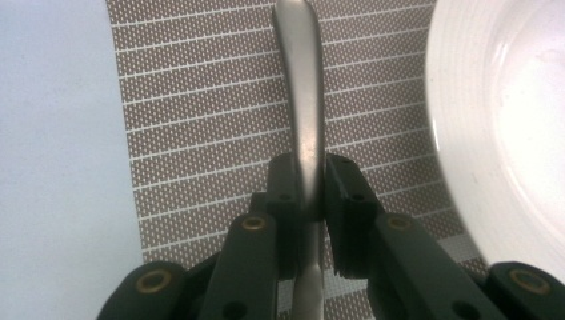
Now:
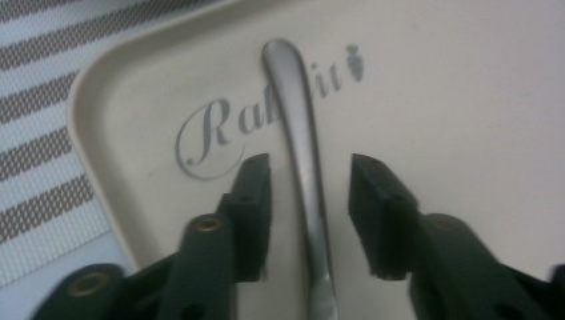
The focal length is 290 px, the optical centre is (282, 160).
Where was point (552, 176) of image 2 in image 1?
out of view
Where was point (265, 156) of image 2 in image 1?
moved
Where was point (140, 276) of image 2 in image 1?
on the gripper
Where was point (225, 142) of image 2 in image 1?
out of view
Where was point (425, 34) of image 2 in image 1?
out of view
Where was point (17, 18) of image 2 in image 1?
out of view
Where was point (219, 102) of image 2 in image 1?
out of view
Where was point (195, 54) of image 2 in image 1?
out of view
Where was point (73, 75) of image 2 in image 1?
out of view
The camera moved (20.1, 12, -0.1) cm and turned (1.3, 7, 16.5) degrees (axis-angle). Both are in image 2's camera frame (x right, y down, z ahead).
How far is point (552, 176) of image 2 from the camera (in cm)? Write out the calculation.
In image 1: out of view, so can't triangulate
Depth by eye ~ 14.8 cm
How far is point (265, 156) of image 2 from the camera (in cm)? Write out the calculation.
In image 1: it moved, so can't triangulate
Depth by eye ~ 11.2 cm
